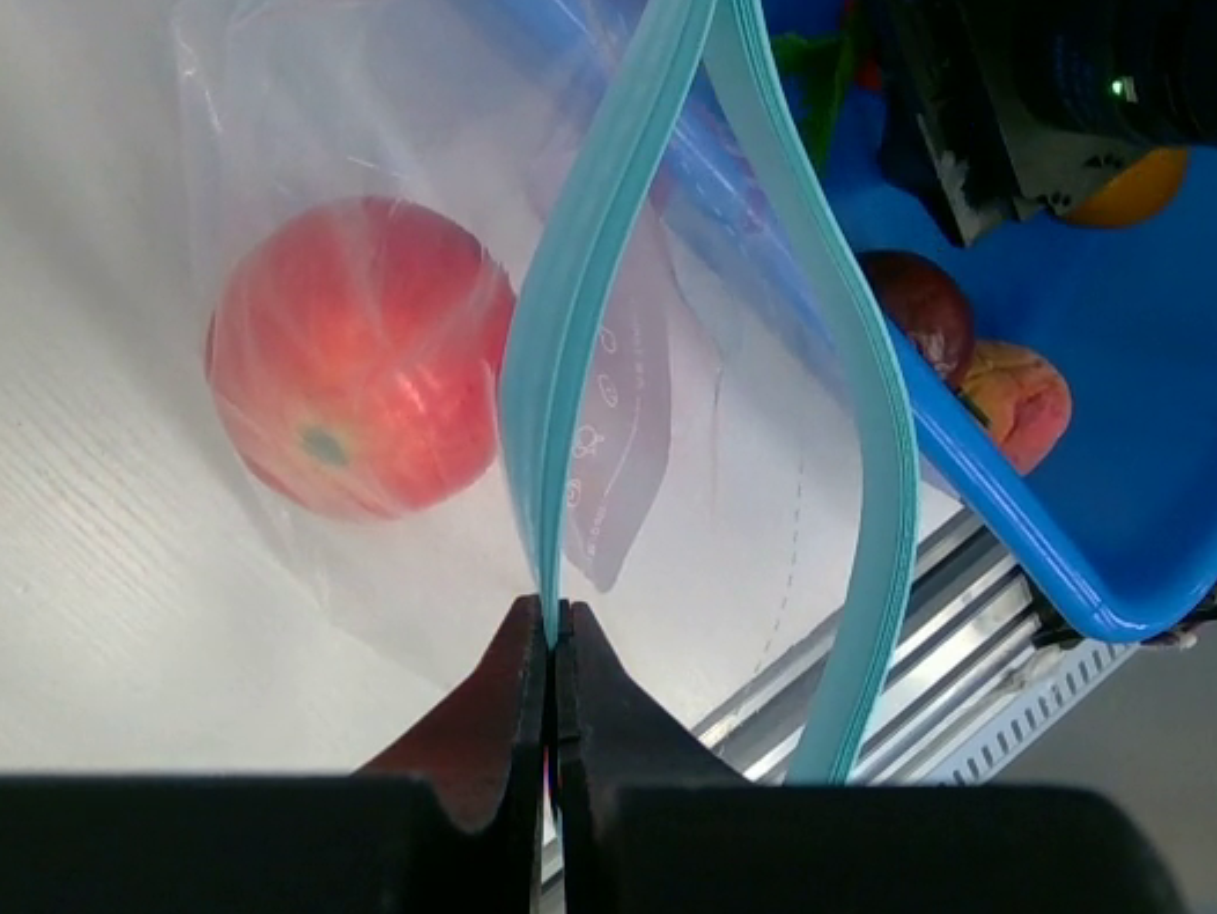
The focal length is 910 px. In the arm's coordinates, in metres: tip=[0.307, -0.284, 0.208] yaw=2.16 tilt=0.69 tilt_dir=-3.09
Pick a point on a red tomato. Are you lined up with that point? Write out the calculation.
Red tomato: at (359, 385)
Spot straight below the gripper: (415, 474)
Error right in the picture ≈ -0.013 m
Error up in the picture ≈ 0.024 m
Picture right, in the arm's axes = (cos(yaw), sin(yaw)) = (cos(2.16), sin(2.16)) = (-0.556, 0.831)
Picture up, in the arm's axes = (-sin(yaw), cos(yaw)) = (-0.831, -0.556)
Move = error right · picture right + error up · picture up = -0.013 · (-0.556, 0.831) + 0.024 · (-0.831, -0.556) = (-0.013, -0.024) m
Target = tip + move = (0.307, -0.284) + (-0.013, -0.024) = (0.294, -0.308) m
Distance to move = √((-0.013)² + (-0.024)²) = 0.027 m
Lined up (within 0.02 m)? 0.027 ≥ 0.02, so no
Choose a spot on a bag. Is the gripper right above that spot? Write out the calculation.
Bag: at (290, 123)
Spot straight below the gripper: (415, 474)
Error right in the picture ≈ -0.017 m
Error up in the picture ≈ 0.094 m
Picture right, in the arm's axes = (cos(yaw), sin(yaw)) = (cos(2.16), sin(2.16)) = (-0.556, 0.831)
Picture up, in the arm's axes = (-sin(yaw), cos(yaw)) = (-0.831, -0.556)
Move = error right · picture right + error up · picture up = -0.017 · (-0.556, 0.831) + 0.094 · (-0.831, -0.556) = (-0.069, -0.066) m
Target = tip + move = (0.307, -0.284) + (-0.069, -0.066) = (0.238, -0.350) m
Distance to move = √((-0.069)² + (-0.066)²) = 0.095 m
Lined up (within 0.02 m)? 0.095 ≥ 0.02, so no
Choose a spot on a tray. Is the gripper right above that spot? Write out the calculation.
Tray: at (1123, 519)
Spot straight below the gripper: (415, 474)
Error right in the picture ≈ 0.284 m
Error up in the picture ≈ -0.043 m
Picture right, in the arm's axes = (cos(yaw), sin(yaw)) = (cos(2.16), sin(2.16)) = (-0.556, 0.831)
Picture up, in the arm's axes = (-sin(yaw), cos(yaw)) = (-0.831, -0.556)
Move = error right · picture right + error up · picture up = 0.284 · (-0.556, 0.831) + (-0.043) · (-0.831, -0.556) = (-0.122, 0.260) m
Target = tip + move = (0.307, -0.284) + (-0.122, 0.260) = (0.185, -0.024) m
Distance to move = √((-0.122)² + 0.260²) = 0.287 m
Lined up (within 0.02 m)? 0.287 ≥ 0.02, so no
